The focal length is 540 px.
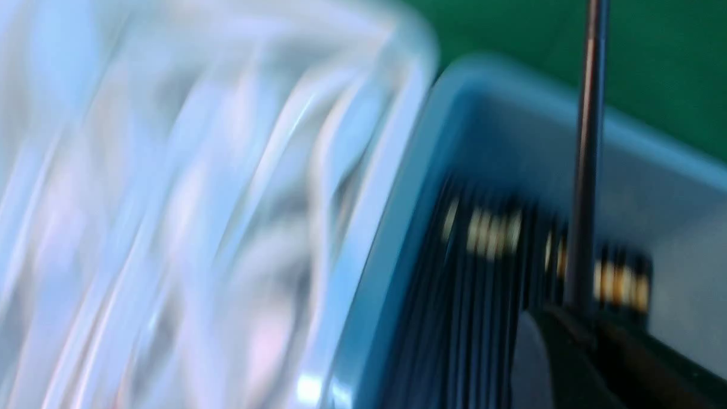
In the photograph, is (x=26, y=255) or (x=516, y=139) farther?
(x=516, y=139)

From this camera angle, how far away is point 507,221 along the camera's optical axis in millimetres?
385

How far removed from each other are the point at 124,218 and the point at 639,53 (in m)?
0.29

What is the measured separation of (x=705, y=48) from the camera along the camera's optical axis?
29.4 centimetres

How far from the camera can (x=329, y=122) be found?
30.7 centimetres

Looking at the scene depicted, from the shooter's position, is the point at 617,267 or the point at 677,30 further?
the point at 617,267

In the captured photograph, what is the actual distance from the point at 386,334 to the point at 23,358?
195 mm

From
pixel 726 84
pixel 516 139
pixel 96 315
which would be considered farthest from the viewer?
pixel 516 139

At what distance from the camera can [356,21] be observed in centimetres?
32.8

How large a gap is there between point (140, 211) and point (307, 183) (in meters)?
0.08

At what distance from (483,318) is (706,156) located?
16.9cm

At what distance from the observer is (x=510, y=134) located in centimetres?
36.8

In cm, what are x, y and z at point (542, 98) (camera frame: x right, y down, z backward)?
(11.1, -6.5, -33.7)

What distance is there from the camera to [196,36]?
308 mm

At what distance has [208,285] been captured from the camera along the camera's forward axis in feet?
0.88

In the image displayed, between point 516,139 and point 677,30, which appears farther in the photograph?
point 516,139

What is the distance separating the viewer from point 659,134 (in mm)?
336

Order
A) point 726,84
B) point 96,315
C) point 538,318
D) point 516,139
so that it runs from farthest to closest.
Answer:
1. point 516,139
2. point 726,84
3. point 96,315
4. point 538,318

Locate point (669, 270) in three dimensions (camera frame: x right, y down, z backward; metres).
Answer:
(0.211, 0.045, -0.374)

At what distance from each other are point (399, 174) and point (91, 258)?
15.8 cm

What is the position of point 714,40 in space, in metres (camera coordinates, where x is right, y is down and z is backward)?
(0.187, -0.087, -0.289)

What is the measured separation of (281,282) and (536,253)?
195mm

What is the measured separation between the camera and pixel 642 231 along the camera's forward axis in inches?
15.21
